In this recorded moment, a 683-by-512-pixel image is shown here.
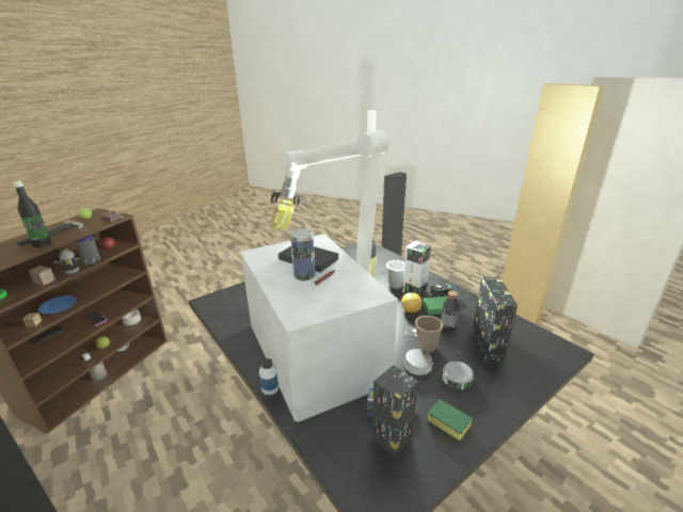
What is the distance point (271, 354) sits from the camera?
3.690 ft

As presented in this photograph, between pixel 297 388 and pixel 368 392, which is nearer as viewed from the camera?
pixel 297 388

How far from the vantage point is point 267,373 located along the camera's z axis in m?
1.06

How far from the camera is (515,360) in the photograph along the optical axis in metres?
1.21

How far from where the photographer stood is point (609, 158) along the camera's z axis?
229.1cm

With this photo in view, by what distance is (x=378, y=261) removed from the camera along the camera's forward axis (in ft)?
5.89

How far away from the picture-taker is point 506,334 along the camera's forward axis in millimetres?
1161

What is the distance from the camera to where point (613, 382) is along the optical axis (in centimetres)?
222.1

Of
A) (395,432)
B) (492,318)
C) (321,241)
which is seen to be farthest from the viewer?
(321,241)

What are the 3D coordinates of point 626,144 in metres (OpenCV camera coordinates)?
(1.624, -0.634, 2.204)

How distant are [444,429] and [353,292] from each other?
0.41 metres

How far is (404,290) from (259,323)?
2.042ft

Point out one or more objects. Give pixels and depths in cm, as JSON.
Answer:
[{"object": "sponge", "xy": [449, 419], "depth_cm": 98.0}, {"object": "box", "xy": [494, 318], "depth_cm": 113.6}, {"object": "can", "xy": [458, 374], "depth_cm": 110.8}]

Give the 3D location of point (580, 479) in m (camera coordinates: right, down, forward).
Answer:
(1.057, 0.991, 1.717)

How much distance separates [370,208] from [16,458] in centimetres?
157.4

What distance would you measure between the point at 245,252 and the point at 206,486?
116.6 centimetres

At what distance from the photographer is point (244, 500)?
65.01 inches

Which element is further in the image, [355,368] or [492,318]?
[492,318]
